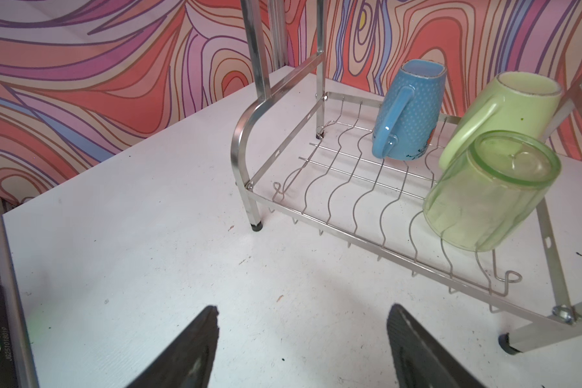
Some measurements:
1. Distance the end effector must still advance to come level with the pale-green mug at <516, 104>? Use a full sentence.
Depth-wise, along the approach, the pale-green mug at <516, 104> lies in front of the fingers by 0.175 metres.
2. how far left right up down to get on the blue mug at <407, 116>
Use a full sentence.
In the plane at right angles to the fingers, the tool must move to align with the blue mug at <407, 116> by 0.146 metres to the right and 0.043 metres up.
3. How deep is the blue mug at <407, 116> relative to the fingertips, in the gripper's pointing direction? Use a full sentence.
Along the gripper's pointing direction, the blue mug at <407, 116> lies ahead of the fingertips by 0.233 metres.
4. Give me the side offset to the pale-green mug at <516, 104>, measured from the fingertips. Use a full sentence.
Measured sideways from the fingers, the position of the pale-green mug at <516, 104> is 0.228 metres to the right.
5. which way in the cam pic up or down so the jaws face the pale-green mug at <516, 104>
Use a full sentence.
Going by the hand-eye camera, the hand must shift toward the pale-green mug at <516, 104> up.
6. What distance is the dish rack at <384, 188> from the camera at? Use a full sentence.
In this image, the depth of the dish rack is roughly 0.351 metres.
